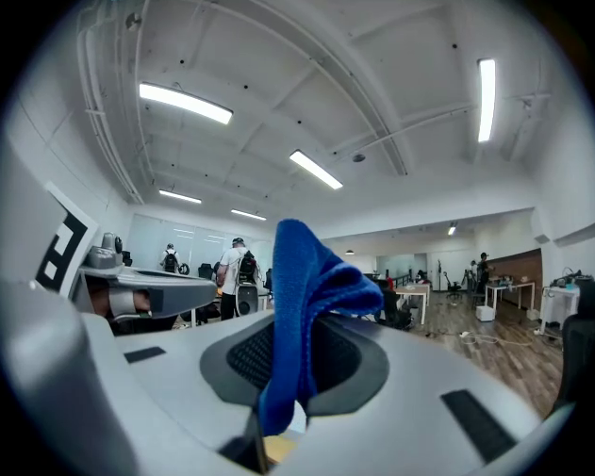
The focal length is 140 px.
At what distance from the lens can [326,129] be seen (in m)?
2.254

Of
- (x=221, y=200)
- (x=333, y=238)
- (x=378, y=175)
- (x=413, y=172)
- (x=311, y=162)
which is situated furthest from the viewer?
(x=221, y=200)

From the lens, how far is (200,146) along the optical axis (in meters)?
2.664

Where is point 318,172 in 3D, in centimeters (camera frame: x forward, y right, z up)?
(226.3, 34.7, 111.6)

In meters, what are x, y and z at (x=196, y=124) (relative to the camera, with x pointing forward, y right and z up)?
(2.073, -2.037, 2.284)

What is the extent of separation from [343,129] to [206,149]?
10.193 feet

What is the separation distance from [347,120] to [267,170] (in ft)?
7.760

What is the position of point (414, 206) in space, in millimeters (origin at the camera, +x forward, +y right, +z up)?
(2515, 2513, 680)

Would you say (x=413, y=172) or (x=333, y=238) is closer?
(x=413, y=172)

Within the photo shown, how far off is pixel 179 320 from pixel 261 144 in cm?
397.7

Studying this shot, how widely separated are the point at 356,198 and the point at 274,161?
2353 millimetres

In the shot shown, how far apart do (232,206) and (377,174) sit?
196.05 inches

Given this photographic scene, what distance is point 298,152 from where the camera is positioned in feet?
6.109

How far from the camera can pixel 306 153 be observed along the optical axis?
2934 mm

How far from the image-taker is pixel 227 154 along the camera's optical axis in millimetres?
2996

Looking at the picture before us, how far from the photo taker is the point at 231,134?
7.981 ft

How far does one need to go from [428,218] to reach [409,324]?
7.570ft

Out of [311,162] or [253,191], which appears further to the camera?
[253,191]

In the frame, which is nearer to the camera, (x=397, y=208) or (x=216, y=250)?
(x=397, y=208)

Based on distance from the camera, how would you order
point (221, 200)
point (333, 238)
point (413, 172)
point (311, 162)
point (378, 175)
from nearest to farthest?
point (311, 162)
point (413, 172)
point (378, 175)
point (333, 238)
point (221, 200)

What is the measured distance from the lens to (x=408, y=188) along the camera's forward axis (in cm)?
263.4

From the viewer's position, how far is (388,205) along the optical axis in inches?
117.18

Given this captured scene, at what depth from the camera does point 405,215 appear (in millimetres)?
2639
